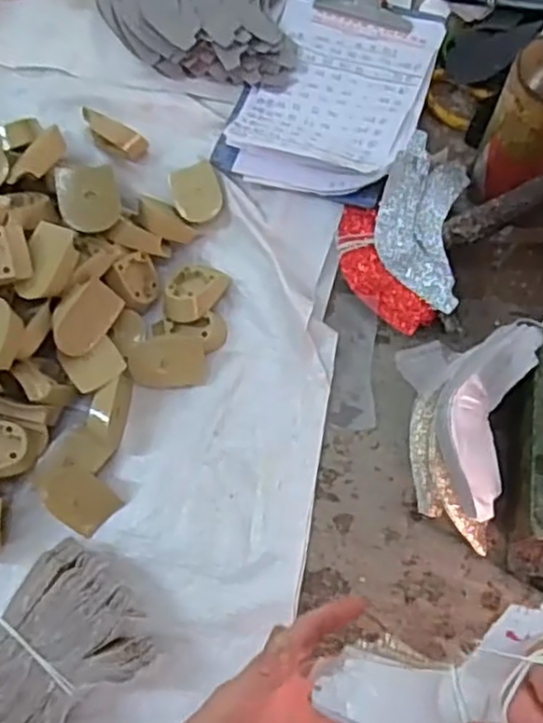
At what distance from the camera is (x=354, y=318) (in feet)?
1.953

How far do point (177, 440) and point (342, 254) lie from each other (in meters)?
0.202

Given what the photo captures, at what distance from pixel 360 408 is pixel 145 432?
0.556 feet

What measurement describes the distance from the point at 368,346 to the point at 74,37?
1.324 ft

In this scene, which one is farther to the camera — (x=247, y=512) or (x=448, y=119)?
(x=448, y=119)

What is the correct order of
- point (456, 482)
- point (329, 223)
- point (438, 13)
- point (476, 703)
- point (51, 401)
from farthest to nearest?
point (438, 13) > point (329, 223) > point (51, 401) > point (456, 482) > point (476, 703)

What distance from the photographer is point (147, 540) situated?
1.769 ft

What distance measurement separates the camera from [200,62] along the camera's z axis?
0.661 metres

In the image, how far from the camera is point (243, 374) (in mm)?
581

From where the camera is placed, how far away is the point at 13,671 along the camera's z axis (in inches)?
18.97

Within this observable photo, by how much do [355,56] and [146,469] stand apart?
0.408 meters

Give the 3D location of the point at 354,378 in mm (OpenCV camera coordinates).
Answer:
(66, 14, 574)

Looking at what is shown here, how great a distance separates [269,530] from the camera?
0.538 metres

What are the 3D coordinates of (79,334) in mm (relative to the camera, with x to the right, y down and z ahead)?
(-142, -20, 550)

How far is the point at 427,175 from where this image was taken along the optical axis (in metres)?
0.575

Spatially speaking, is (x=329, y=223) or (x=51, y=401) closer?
(x=51, y=401)

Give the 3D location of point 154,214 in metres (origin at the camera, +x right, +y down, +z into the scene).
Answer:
(-0.093, -0.116, 0.590)

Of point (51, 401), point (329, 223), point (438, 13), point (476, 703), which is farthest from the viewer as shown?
point (438, 13)

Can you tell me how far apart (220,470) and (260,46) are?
37.5 centimetres

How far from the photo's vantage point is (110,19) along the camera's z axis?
0.685 m

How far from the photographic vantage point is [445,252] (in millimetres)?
566

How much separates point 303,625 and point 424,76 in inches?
18.95

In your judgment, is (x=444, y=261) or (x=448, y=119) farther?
(x=448, y=119)
